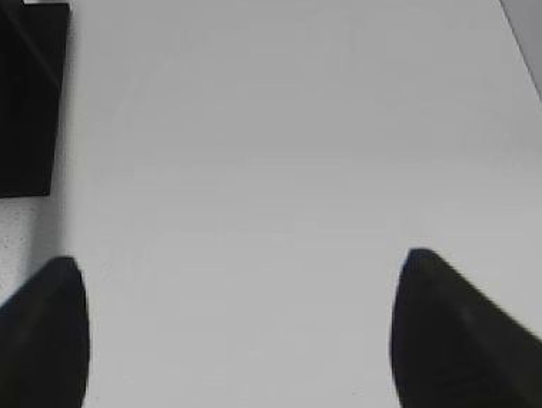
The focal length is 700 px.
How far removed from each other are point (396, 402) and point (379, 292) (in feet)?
0.185

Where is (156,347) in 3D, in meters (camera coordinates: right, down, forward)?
(-0.056, 0.070, 0.349)

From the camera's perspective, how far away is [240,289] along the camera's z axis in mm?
368

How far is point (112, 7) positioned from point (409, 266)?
1.348ft

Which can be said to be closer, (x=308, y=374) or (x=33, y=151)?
(x=308, y=374)

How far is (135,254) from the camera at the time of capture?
376mm

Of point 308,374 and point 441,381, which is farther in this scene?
point 308,374

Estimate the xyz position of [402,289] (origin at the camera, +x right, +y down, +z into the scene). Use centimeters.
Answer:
(2.2, 1.4, 11.7)

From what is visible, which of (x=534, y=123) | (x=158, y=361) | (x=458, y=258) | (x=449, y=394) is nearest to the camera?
(x=449, y=394)

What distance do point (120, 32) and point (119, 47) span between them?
1.4cm

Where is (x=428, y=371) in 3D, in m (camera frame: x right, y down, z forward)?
(0.023, 0.025, 0.106)

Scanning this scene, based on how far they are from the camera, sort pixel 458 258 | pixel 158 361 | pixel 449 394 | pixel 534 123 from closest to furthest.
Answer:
pixel 449 394, pixel 158 361, pixel 458 258, pixel 534 123

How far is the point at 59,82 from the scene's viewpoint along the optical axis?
0.434m

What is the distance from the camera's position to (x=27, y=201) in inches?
15.36

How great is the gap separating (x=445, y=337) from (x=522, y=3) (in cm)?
42.5

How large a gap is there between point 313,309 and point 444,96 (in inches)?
6.71

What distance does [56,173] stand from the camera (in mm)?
401

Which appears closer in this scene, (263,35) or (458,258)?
(458,258)

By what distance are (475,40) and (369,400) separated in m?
0.257

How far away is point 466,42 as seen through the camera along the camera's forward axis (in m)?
0.471

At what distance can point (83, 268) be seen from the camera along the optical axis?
1.214ft

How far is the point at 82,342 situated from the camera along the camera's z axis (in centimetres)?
11.5

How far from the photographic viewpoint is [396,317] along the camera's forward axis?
122 millimetres
